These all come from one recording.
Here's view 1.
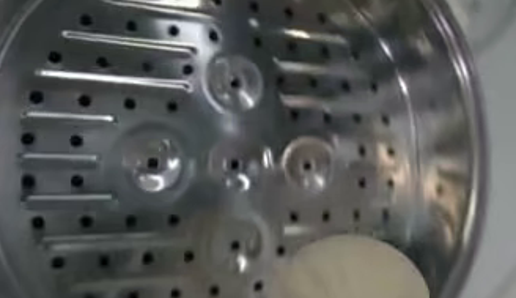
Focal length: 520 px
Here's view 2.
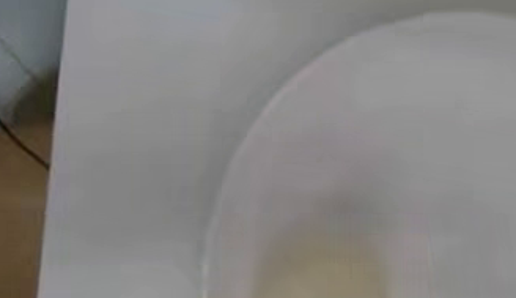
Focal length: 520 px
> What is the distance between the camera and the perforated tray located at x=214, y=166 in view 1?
336 millimeters.
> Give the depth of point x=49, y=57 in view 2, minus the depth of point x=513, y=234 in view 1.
271 millimeters.
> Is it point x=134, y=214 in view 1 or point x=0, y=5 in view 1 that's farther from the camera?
Point x=134, y=214 in view 1.
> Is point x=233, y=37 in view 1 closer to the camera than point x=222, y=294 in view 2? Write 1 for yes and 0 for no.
0
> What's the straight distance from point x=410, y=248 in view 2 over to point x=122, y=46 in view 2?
206 millimeters.
